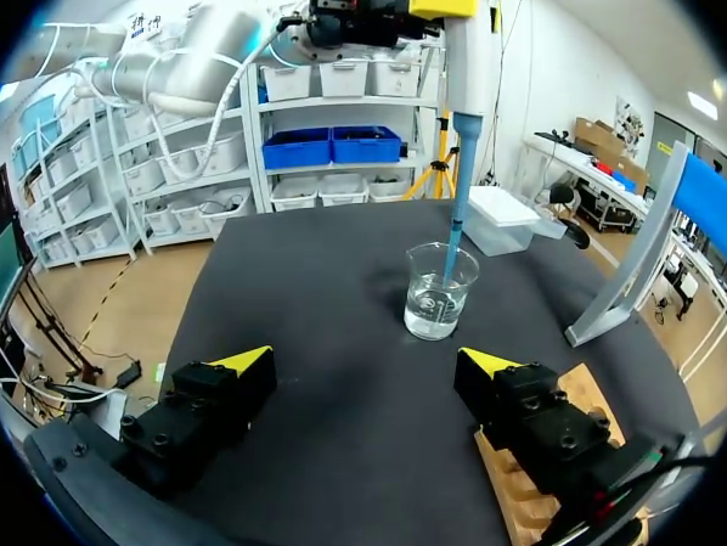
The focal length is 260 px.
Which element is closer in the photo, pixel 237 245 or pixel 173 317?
pixel 237 245

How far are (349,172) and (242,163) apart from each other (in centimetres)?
81.8

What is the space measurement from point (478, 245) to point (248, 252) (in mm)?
367

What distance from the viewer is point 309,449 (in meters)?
0.17

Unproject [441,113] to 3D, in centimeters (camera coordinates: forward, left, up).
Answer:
(128.0, -47.3, 95.7)

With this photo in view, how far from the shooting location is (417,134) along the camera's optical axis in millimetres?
1829

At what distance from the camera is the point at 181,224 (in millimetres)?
1555

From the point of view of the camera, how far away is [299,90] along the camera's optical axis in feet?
3.76

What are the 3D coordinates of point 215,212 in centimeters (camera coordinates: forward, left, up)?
(156.9, 105.2, 42.0)

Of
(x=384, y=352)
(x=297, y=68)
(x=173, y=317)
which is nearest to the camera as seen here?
(x=384, y=352)

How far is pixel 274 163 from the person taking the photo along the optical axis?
1.41 metres

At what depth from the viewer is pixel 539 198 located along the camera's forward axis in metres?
2.07

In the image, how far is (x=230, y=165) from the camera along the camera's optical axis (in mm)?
1390

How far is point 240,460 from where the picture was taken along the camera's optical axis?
0.501 ft

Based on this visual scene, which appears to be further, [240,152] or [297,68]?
[240,152]

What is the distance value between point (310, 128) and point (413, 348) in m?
2.00

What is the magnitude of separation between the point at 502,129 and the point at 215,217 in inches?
100.30

